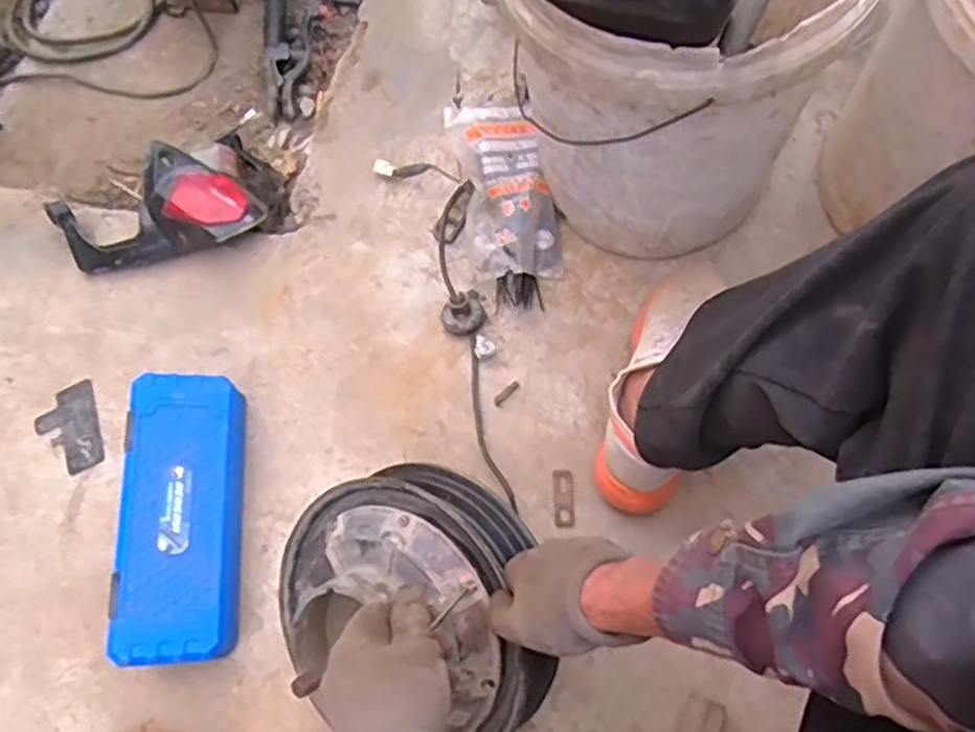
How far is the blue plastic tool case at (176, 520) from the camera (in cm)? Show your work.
Opposite edges: (182, 374), (170, 665)
True size ≈ 32.6 cm
Apparent size = sqrt((182 - 170)^2 + (665 - 374)^2) = 291 px
Focal length ≈ 750 px
Distance from the camera = focal length * true size / apparent size = 750 * 32.6 / 291 = 84.0 cm
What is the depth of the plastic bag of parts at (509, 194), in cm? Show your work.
Opposite edges: (485, 104), (531, 307)
True size ≈ 25.2 cm
Apparent size = sqrt((531 - 485)^2 + (307 - 104)^2) = 208 px
Distance from the camera = focal length * true size / apparent size = 750 * 25.2 / 208 = 90.9 cm
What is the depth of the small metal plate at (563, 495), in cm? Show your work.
Opposite edges: (563, 469), (564, 528)
True size ≈ 6.6 cm
Apparent size = sqrt((564 - 563)^2 + (528 - 469)^2) = 59 px
Distance from the camera = focal length * true size / apparent size = 750 * 6.6 / 59 = 83.9 cm
